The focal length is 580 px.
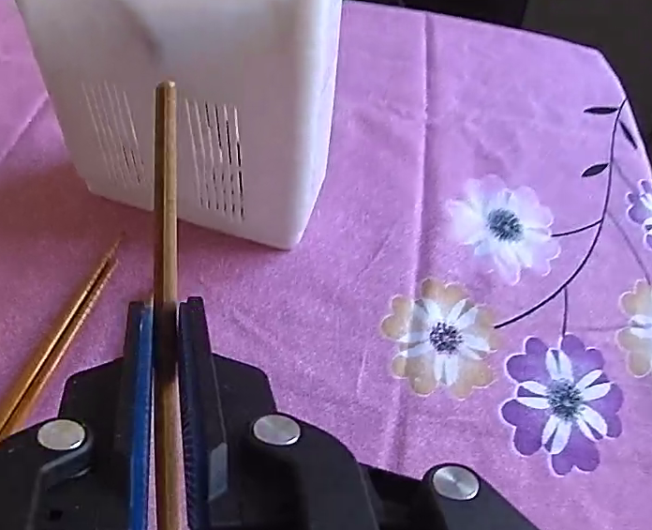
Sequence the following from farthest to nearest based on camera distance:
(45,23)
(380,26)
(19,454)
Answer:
(380,26)
(45,23)
(19,454)

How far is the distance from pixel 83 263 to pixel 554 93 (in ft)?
1.148

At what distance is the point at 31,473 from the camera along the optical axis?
0.070 metres

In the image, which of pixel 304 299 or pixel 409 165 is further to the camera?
pixel 409 165

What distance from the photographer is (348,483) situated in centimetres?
7.6

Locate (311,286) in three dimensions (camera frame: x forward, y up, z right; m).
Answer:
(0.295, -0.011, -0.007)

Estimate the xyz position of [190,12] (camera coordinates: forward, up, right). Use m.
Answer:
(0.189, 0.090, -0.046)

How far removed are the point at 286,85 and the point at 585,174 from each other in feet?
0.795

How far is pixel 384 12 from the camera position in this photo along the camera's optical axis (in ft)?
1.469

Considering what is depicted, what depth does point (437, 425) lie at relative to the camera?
10.18 inches

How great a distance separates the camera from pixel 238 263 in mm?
299

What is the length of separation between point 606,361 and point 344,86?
0.806ft

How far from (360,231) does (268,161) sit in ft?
0.280

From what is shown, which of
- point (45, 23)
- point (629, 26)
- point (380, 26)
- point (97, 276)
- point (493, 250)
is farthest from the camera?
point (629, 26)

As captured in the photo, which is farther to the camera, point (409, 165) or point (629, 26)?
point (629, 26)

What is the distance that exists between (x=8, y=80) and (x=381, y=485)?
1.372 ft

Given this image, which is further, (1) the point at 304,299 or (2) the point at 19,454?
(1) the point at 304,299

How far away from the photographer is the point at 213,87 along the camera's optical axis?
218 mm

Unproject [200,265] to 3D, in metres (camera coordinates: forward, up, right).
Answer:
(0.296, 0.000, -0.065)

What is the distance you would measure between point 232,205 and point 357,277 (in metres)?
0.074

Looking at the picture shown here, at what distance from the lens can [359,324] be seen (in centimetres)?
28.5

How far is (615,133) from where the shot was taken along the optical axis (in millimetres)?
383

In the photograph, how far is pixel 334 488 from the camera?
0.074 m
